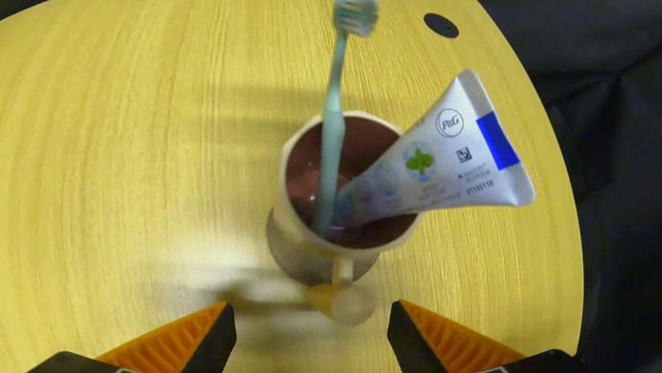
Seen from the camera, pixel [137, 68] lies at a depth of 25 cm.
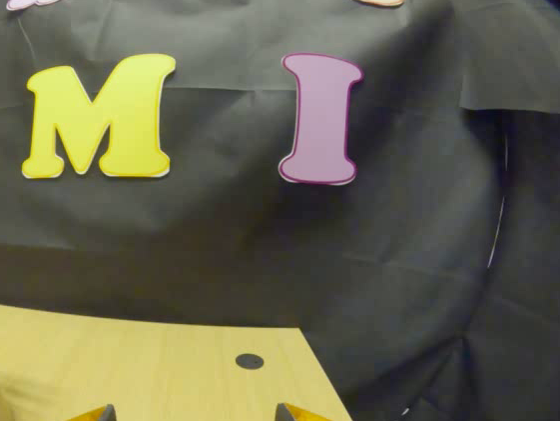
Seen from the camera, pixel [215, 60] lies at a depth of 59 cm.
